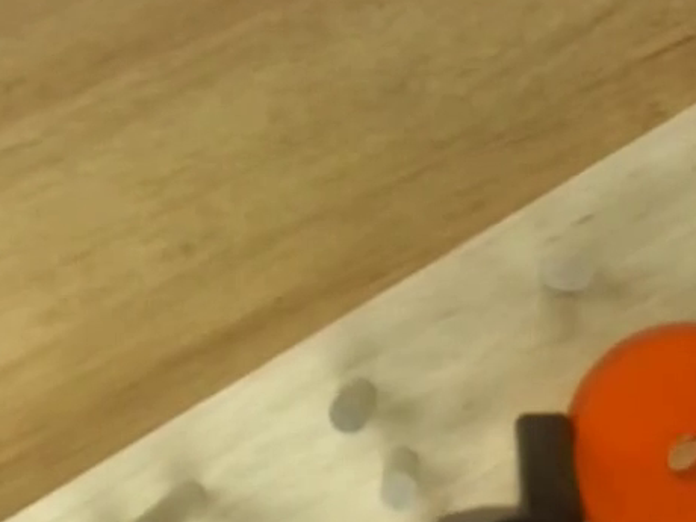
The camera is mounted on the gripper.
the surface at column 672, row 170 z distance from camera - 187 millimetres.
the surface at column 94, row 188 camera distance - 201 millimetres.
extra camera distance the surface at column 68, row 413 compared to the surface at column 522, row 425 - 46 millimetres.
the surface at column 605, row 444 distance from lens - 159 millimetres.
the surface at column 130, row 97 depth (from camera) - 201 millimetres.
